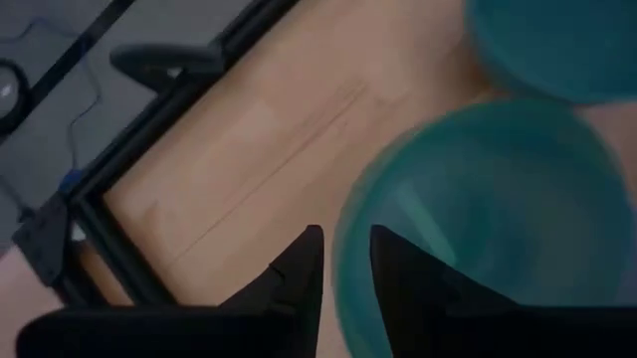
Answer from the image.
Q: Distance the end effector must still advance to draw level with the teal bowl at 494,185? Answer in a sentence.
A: The gripper's remaining advance to be level with the teal bowl at 494,185 is 4.2 in.
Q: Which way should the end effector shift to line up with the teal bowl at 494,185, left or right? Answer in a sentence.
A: Relative to the end effector, the teal bowl at 494,185 falls on the right.
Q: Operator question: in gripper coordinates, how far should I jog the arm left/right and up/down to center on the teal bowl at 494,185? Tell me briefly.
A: Move the gripper 4.2 in right and 0.8 in down.
